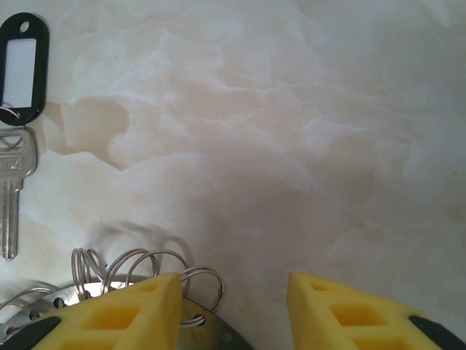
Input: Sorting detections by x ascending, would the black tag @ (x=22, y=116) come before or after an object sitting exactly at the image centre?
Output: before
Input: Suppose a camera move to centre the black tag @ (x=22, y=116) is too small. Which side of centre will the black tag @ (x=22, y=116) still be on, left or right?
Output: left
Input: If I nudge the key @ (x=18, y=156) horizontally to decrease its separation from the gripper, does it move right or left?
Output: right
